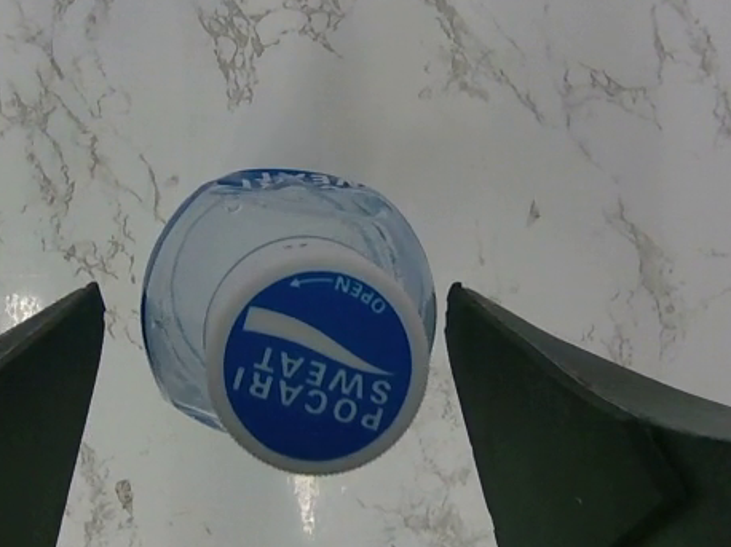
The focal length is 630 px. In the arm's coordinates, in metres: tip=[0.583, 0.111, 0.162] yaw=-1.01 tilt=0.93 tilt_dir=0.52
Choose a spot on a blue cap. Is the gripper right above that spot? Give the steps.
Blue cap: at (312, 373)
Spot straight below the gripper: (272, 303)
Error right in the picture ≈ 0.001 m
Error up in the picture ≈ -0.004 m
Picture right, in the arm's axes = (cos(yaw), sin(yaw)) = (cos(-1.01), sin(-1.01)) = (0.532, -0.847)
Picture up, in the arm's axes = (-sin(yaw), cos(yaw)) = (0.847, 0.532)
Move = error right × picture right + error up × picture up = 0.001 × (0.532, -0.847) + (-0.004) × (0.847, 0.532) = (-0.003, -0.003) m
Target = tip + move = (0.583, 0.111) + (-0.003, -0.003) = (0.580, 0.108) m
Distance to move = √((-0.003)² + (-0.003)²) = 0.004 m
Lined up (within 0.02 m)? 0.004 < 0.02, so yes
